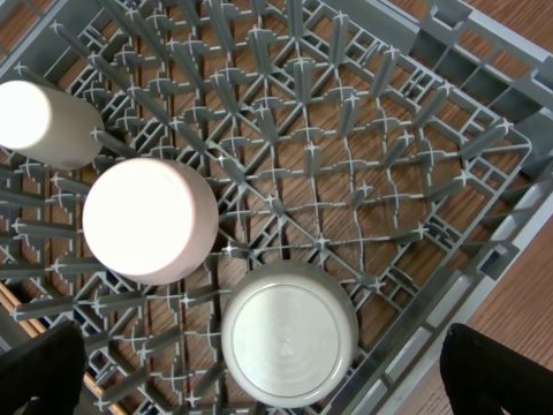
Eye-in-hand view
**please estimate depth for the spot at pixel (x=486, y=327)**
14.0 in

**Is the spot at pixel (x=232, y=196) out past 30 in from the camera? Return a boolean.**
false

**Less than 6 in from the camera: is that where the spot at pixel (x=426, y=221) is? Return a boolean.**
false

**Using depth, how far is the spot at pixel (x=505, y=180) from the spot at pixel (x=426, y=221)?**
3.3 in

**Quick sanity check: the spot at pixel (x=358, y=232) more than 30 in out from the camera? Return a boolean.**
false

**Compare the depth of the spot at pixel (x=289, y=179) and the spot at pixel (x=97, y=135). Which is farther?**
the spot at pixel (x=289, y=179)

